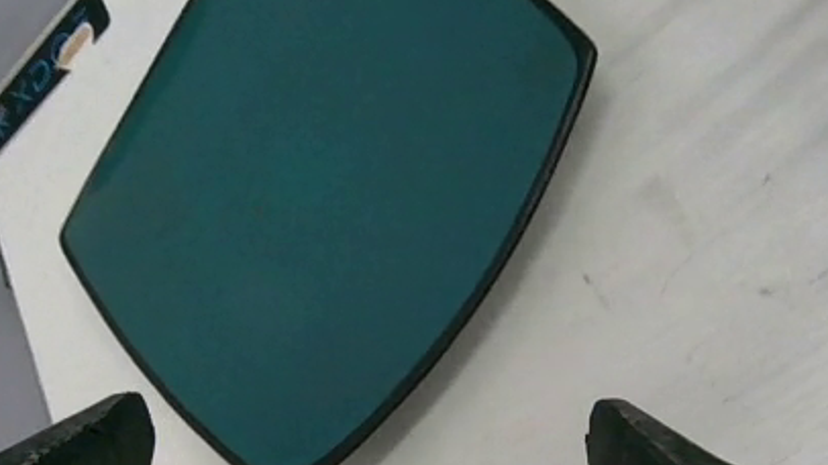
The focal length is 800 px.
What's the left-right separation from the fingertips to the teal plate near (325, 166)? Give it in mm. left: 20
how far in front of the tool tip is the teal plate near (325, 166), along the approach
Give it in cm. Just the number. 13.8
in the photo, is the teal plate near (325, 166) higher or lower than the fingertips higher
